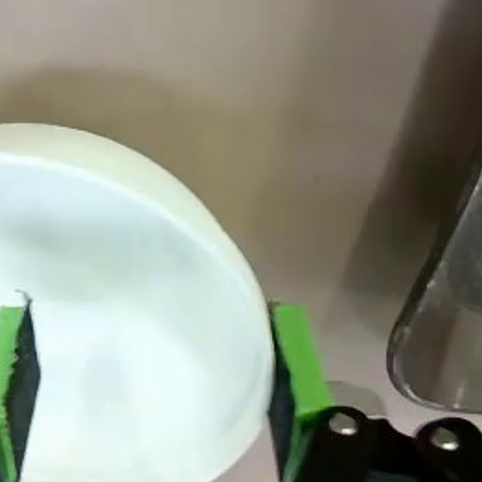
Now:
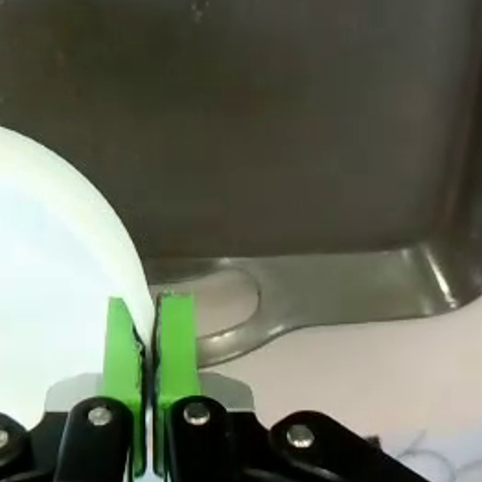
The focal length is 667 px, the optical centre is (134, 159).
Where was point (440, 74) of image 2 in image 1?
out of view
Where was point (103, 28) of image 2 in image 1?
out of view
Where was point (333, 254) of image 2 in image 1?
out of view
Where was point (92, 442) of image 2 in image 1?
on the gripper
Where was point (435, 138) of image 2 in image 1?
out of view
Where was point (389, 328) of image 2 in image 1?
out of view
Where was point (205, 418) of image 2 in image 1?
on the gripper
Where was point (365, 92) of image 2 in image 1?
out of view
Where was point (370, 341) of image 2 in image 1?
out of view
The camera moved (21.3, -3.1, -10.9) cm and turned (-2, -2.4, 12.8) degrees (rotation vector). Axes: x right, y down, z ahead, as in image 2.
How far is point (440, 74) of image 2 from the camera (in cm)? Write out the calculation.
In image 1: out of view, so can't triangulate
Depth by eye: about 23.1 cm
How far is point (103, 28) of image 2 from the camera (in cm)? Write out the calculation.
In image 1: out of view, so can't triangulate
Depth by eye: about 22.8 cm
